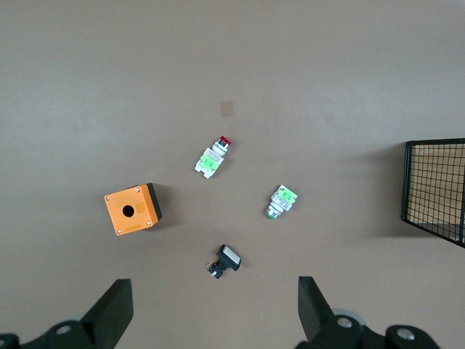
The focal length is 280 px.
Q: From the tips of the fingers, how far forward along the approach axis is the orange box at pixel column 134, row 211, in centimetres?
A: 32.9
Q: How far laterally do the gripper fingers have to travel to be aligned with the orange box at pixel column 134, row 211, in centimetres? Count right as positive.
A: -16.6
